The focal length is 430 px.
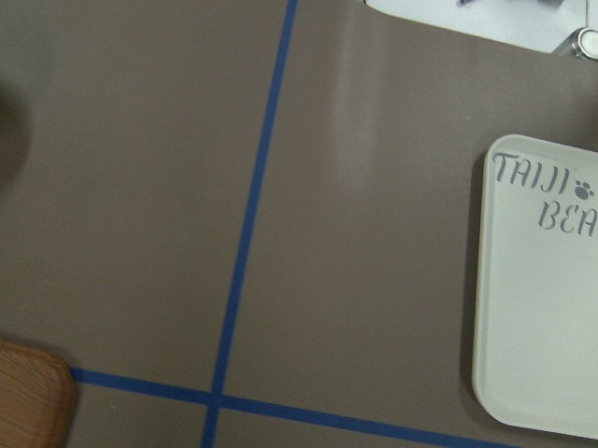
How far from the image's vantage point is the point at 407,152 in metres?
0.42

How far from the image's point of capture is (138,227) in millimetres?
379

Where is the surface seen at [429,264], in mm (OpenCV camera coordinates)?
(119, 35, 398)

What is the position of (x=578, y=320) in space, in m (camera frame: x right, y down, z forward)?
(0.257, 0.087, 0.399)

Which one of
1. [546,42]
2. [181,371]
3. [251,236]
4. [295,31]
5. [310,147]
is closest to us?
[181,371]

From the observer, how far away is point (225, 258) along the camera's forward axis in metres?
0.38

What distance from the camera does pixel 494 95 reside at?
0.45m

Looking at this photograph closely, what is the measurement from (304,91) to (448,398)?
0.31m

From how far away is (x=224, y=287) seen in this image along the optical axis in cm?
37.4

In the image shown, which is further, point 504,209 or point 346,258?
point 504,209

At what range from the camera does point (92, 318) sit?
35.7 centimetres

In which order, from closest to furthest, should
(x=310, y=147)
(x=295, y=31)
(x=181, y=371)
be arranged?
(x=181, y=371) → (x=310, y=147) → (x=295, y=31)

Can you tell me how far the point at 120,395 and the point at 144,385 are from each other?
0.064 feet

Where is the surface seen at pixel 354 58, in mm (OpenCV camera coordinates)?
(56, -171, 440)

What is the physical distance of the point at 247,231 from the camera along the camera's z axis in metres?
0.39

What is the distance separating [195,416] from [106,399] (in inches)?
2.84

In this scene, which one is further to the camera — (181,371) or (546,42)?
(546,42)

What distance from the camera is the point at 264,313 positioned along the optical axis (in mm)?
373

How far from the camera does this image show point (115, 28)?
16.55 inches

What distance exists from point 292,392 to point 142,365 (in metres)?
0.12

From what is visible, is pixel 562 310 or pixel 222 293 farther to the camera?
pixel 562 310

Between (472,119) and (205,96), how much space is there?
0.27m

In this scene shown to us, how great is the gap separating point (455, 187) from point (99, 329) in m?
0.34
